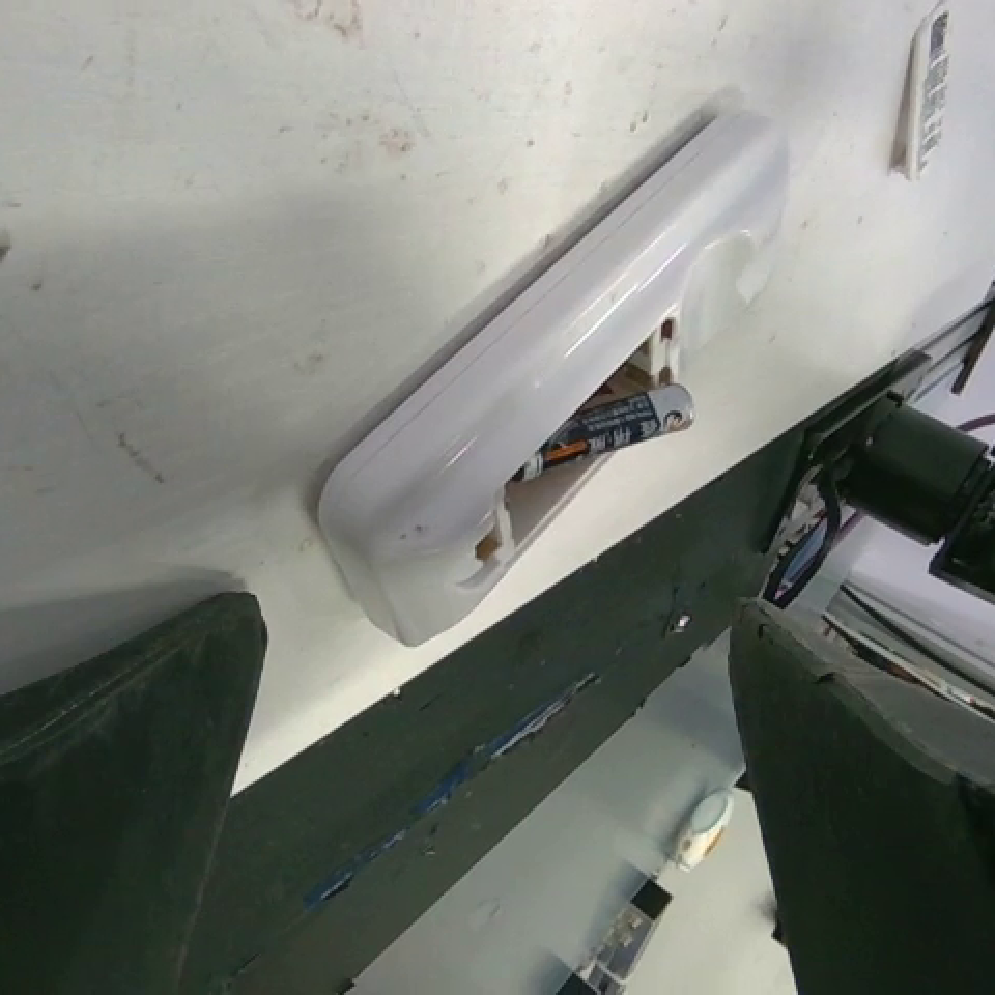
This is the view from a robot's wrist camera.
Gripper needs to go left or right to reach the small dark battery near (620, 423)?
Right
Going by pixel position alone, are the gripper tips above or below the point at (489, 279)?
Below
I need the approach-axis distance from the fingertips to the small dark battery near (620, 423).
4.4 cm
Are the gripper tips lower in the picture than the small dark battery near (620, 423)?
Yes
